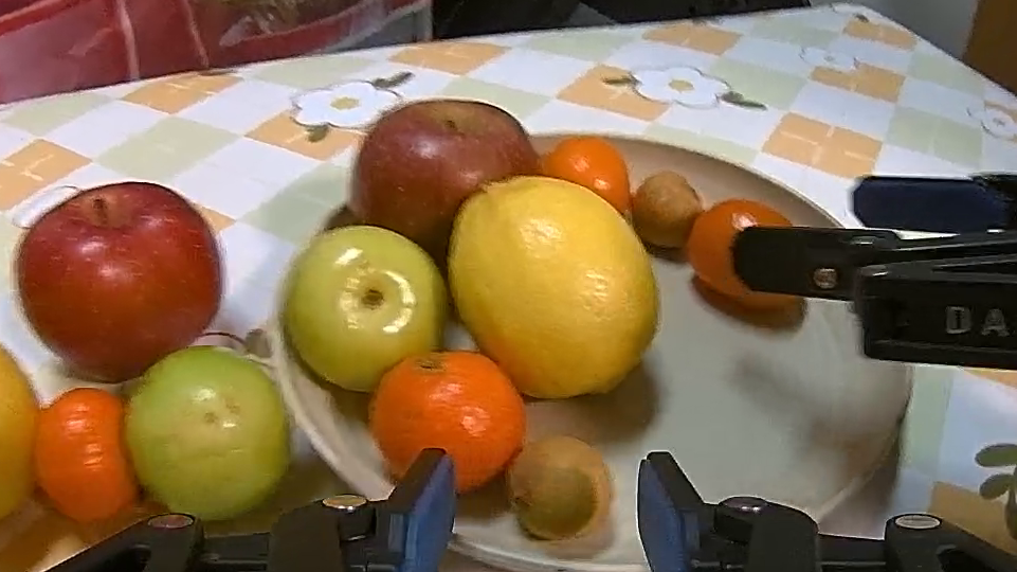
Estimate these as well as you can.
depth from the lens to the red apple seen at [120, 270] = 21 centimetres
